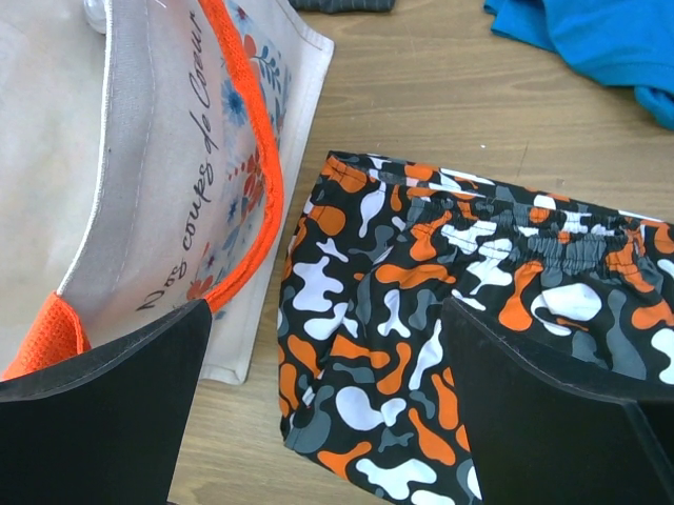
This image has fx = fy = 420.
Along the approach direction, how far is the patterned shorts near (x=609, y=278) past the fingertips? ~0.085 meters
quick check: the canvas bag near (x=191, y=120) left or right of the tool tip left
In gripper-forward terms, how far away is the canvas bag near (x=191, y=120) from the tips? ~0.105 meters
Estimate the left/right move needed to align the gripper with the patterned shorts near (x=609, y=278). right by 0.191 meters
